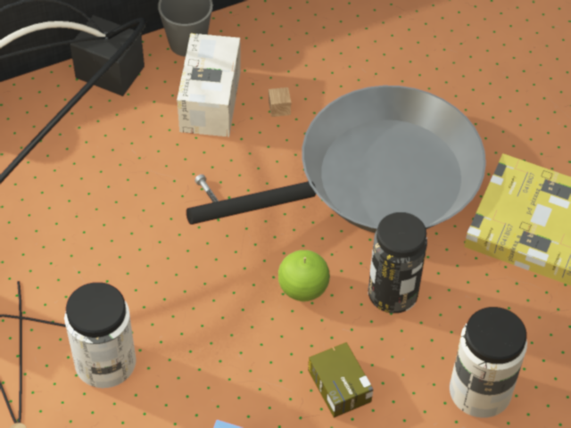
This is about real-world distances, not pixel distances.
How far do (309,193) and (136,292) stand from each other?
253mm

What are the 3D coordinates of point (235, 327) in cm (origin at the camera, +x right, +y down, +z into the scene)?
(-6.1, 14.0, 172.5)

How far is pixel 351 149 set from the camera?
188.4 cm

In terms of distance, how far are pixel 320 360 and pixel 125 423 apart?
0.242 meters

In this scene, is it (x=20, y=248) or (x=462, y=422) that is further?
(x=20, y=248)

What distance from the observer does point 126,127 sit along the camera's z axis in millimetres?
1906

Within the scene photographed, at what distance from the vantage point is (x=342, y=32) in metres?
2.013

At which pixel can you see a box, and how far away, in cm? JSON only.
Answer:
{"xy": [209, 85], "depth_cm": 186.1}

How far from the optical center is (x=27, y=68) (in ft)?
6.489

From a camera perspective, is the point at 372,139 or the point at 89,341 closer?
the point at 89,341

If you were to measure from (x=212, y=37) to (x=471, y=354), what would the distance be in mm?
610

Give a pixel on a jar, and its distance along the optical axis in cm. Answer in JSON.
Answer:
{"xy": [488, 362], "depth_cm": 155.4}

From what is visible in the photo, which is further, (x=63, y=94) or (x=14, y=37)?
(x=63, y=94)

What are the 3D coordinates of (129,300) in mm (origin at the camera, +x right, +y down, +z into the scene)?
(-194, 108, 1745)

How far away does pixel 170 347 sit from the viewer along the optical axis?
170.8 cm

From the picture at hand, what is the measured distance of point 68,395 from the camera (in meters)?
1.668

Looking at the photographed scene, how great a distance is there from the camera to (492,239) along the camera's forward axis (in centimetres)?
177.0

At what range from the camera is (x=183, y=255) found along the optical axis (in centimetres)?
178.6

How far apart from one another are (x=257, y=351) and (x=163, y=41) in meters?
0.524
